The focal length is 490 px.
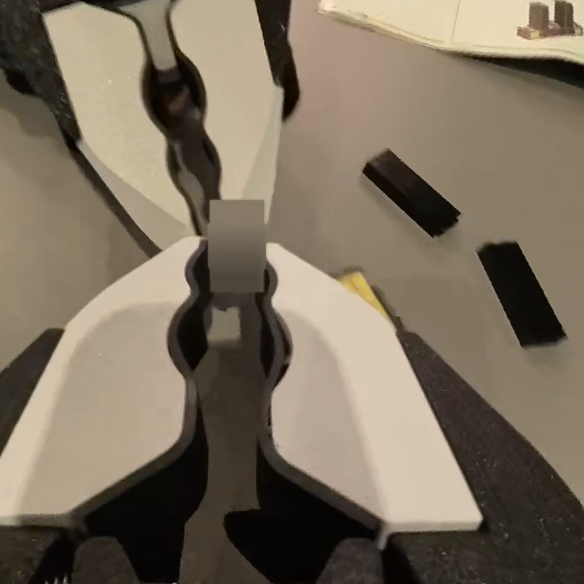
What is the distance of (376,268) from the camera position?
0.226 metres

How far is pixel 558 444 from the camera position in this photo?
0.204 metres

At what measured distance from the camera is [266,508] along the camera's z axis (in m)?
0.078

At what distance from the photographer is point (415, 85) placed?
0.966 ft

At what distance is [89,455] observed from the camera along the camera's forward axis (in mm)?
68

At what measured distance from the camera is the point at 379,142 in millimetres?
265

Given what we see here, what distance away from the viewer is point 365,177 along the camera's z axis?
251mm

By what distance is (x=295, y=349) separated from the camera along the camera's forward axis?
0.091m

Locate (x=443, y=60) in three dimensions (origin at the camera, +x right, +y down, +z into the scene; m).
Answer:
(0.088, -0.141, 0.311)

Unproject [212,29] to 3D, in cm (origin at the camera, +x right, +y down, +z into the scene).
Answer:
(-2.5, -8.0, 14.7)

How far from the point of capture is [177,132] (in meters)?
0.238
